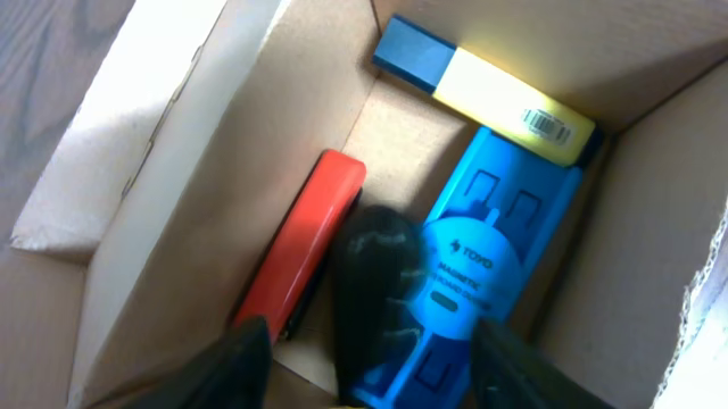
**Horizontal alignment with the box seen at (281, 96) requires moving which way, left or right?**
Left.

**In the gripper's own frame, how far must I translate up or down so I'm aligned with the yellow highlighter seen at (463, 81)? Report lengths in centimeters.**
Up: 4.9 cm.

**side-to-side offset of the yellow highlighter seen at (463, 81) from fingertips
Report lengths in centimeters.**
Right: 4.5 cm.

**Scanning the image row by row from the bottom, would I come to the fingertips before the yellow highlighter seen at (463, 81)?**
Yes.

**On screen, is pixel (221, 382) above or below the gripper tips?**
Below.

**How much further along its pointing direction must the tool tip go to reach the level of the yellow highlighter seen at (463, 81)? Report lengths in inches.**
4.1 in.

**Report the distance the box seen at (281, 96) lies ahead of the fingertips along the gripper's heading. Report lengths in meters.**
0.072 m.

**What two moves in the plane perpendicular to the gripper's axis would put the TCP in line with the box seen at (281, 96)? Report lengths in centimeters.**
Left: 3.1 cm, up: 4.8 cm.

